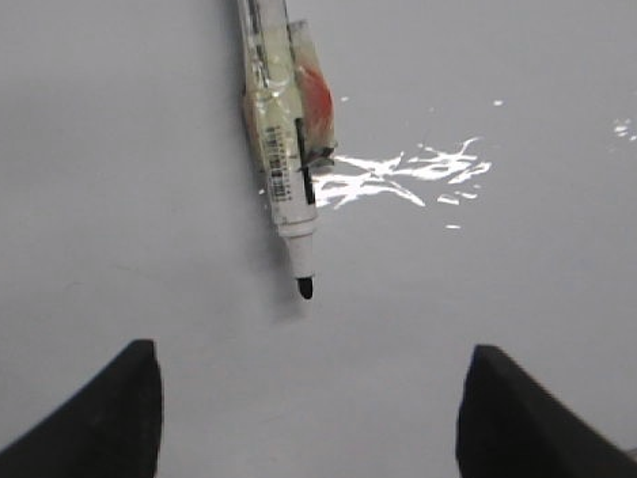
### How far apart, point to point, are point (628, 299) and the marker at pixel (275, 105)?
15.0 centimeters.

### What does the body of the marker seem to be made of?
The marker's body seems to be made of plastic.

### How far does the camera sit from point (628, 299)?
25.2 centimeters.

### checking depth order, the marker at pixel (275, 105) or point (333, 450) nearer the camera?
The marker at pixel (275, 105).

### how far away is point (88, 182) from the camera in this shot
22.2 centimeters.

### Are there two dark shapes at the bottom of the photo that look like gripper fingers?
Yes, two dark, blurry finger shapes can be seen near the bottom.

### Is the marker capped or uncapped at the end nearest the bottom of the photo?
It is uncapped at that end, with its dark tip showing.

